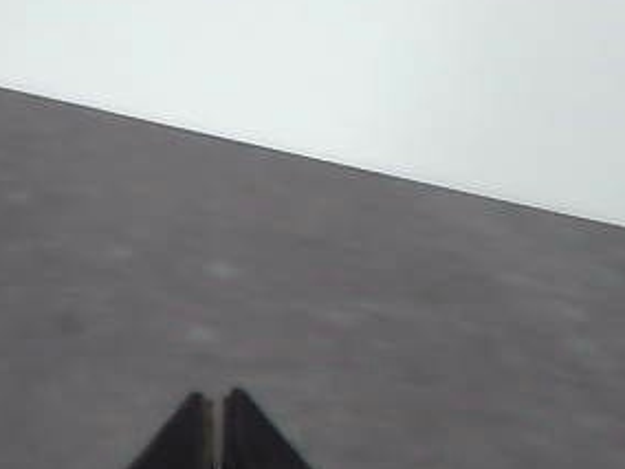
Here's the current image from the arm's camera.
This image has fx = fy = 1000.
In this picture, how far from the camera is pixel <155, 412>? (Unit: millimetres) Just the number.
494
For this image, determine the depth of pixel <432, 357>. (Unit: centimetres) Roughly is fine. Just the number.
63
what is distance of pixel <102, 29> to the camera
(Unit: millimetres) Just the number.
720
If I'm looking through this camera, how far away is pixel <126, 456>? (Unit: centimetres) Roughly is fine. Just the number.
46
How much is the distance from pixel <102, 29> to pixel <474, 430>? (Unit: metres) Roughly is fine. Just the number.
0.38
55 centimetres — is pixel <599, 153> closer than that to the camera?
nope
